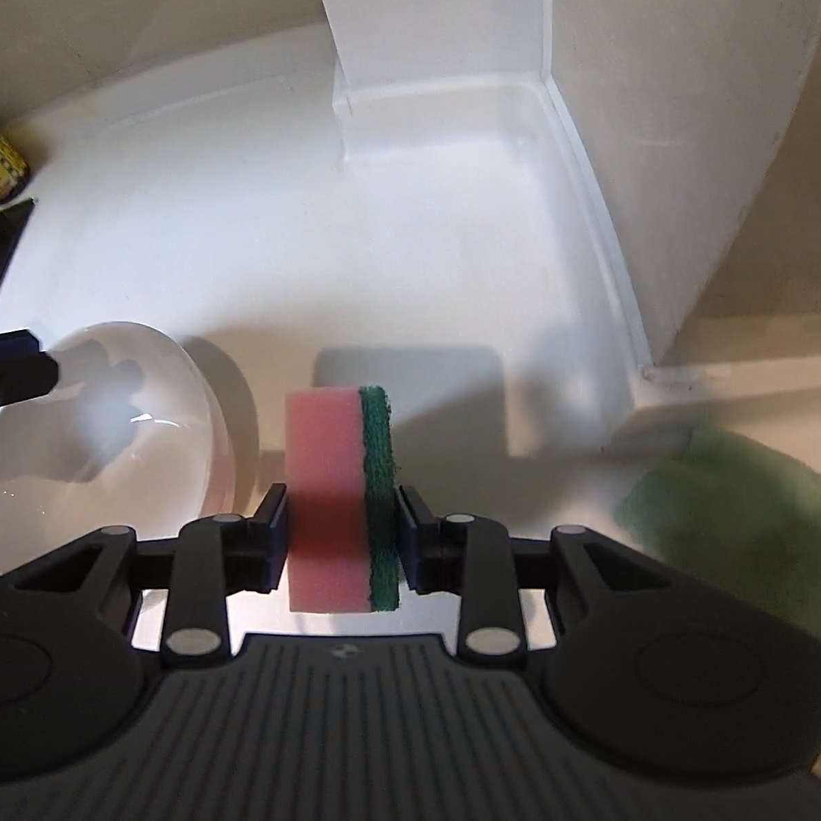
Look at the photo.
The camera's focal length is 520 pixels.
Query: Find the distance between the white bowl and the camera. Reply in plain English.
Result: Along the camera's viewing axis, the white bowl is 0.303 m out.
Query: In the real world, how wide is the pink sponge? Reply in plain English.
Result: The pink sponge has a width of 0.029 m.
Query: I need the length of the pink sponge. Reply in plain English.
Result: From one end to the other, the pink sponge is roughly 0.064 m.
